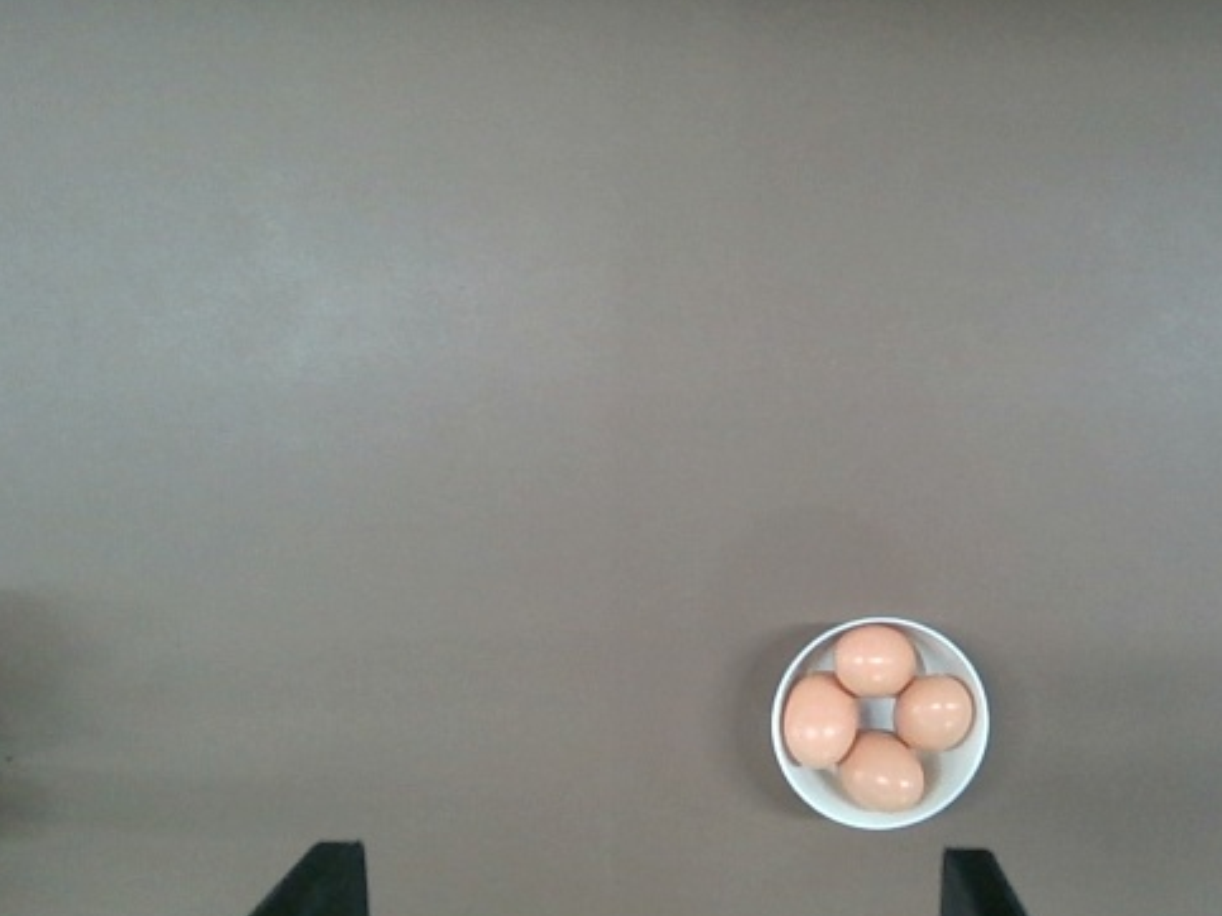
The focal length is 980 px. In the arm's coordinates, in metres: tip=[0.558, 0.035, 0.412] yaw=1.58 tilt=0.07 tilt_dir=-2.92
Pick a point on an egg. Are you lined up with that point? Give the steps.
Egg: at (818, 712)
Spot straight below the gripper: (712, 578)
Error right in the image ~ 0.058 m
Error up in the image ~ -0.070 m
Image right, in the arm's axes = (cos(yaw), sin(yaw)) = (cos(1.58), sin(1.58)) = (-0.009, 1.000)
Image up, in the arm's axes = (-sin(yaw), cos(yaw)) = (-1.000, -0.009)
Move = error right * image right + error up * image up = 0.058 * (-0.009, 1.000) + (-0.070) * (-1.000, -0.009) = (0.069, 0.059) m
Target = tip + move = (0.558, 0.035) + (0.069, 0.059) = (0.627, 0.094) m
Length of the move = sqrt(0.069**2 + 0.059**2) = 0.091 m
Lined up (within 0.02 m)? 0.091 >= 0.02, so no
